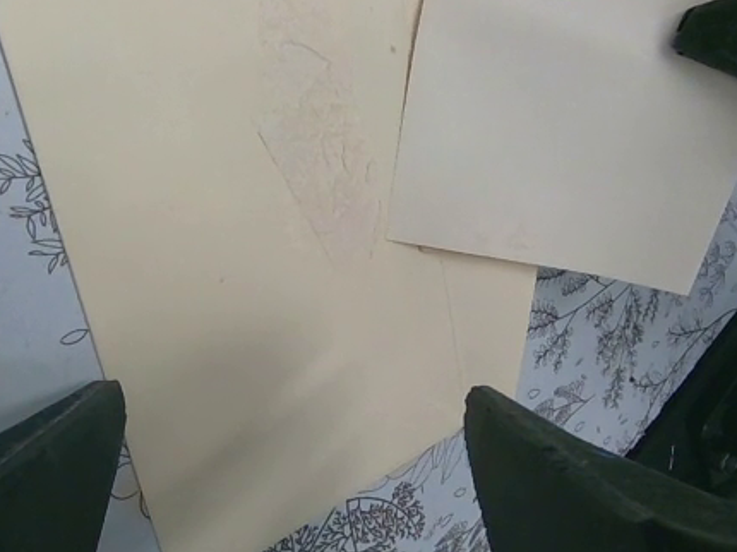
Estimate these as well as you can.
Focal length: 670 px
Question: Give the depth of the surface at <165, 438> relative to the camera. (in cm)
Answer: roughly 15.5 cm

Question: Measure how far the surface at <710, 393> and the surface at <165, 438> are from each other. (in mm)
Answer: roughly 290 mm

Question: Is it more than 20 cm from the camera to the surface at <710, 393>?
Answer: yep

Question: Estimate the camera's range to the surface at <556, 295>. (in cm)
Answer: roughly 25.5 cm

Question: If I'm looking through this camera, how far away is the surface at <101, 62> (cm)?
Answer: roughly 13.9 cm

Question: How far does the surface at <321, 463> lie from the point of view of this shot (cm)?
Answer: roughly 18.8 cm

